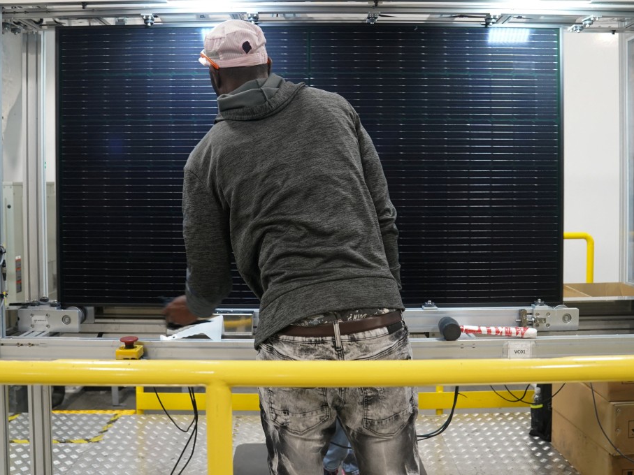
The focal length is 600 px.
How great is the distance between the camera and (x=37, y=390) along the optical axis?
2878mm

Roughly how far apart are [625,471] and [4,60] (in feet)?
13.5

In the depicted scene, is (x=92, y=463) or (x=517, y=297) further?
(x=92, y=463)

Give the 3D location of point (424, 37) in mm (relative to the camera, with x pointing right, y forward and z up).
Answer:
(529, 2965, 985)

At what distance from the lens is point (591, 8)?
274 centimetres

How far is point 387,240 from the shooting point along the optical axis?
2.07 metres

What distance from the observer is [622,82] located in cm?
329

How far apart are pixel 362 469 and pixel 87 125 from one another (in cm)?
214

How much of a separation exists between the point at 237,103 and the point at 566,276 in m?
6.08

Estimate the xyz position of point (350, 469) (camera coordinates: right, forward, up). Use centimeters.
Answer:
(18, 327, -126)

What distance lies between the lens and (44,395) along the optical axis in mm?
2935

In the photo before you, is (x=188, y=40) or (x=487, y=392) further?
(x=487, y=392)

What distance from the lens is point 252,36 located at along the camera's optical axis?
1.95m

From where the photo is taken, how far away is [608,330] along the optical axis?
10.2 feet

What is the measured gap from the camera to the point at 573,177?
6924 millimetres

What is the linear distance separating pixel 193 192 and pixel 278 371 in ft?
2.64

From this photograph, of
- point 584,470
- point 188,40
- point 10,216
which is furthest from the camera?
point 10,216

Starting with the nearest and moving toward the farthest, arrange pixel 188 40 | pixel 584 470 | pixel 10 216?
pixel 188 40 → pixel 584 470 → pixel 10 216

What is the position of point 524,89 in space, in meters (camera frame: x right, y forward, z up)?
(1.03, 3.00, 0.73)

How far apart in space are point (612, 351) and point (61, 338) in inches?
97.9

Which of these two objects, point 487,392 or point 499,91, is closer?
point 499,91

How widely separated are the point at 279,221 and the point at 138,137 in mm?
1479

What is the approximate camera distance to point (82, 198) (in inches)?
118
